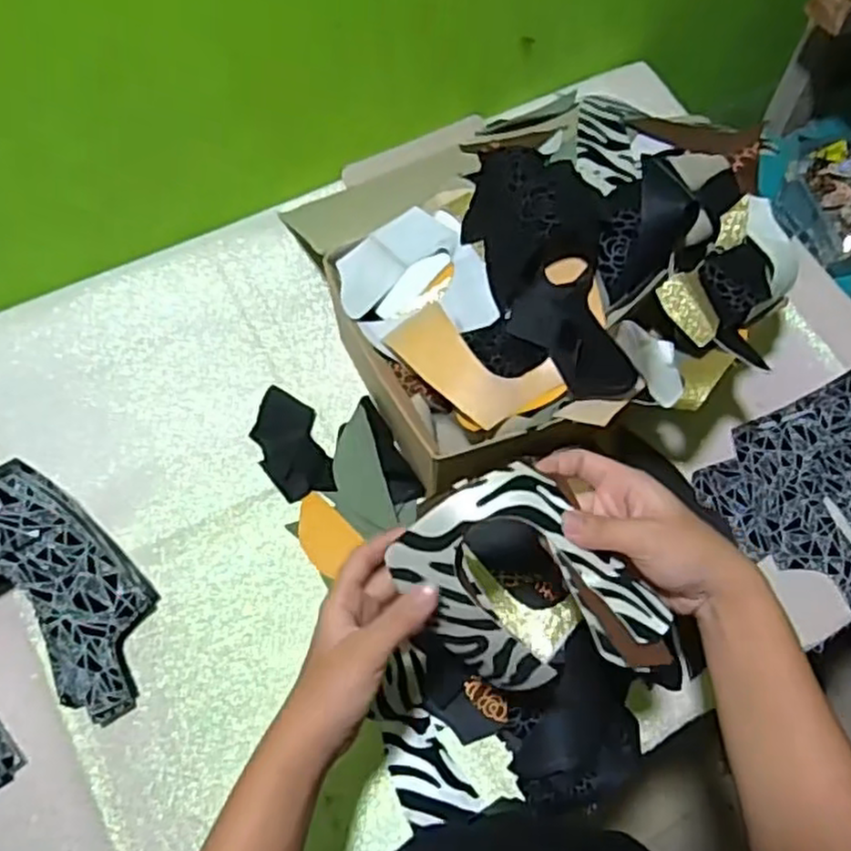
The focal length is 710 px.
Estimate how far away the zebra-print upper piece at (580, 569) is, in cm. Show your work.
Edge pixels: (471, 481), (648, 673)
Actual span ≈ 14.7 cm
Span in the image = √((648 - 471)² + (673 - 481)²) = 261 px
Depth = focal length · actual span / span in the image = 710 · 14.7 / 261 = 40.0 cm
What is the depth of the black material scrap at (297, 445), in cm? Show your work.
Edge pixels: (269, 387), (307, 495)
Actual span ≈ 9.9 cm
Span in the image = √((307 - 269)² + (495 - 387)²) = 114 px
Depth = focal length · actual span / span in the image = 710 · 9.9 / 114 = 61.7 cm
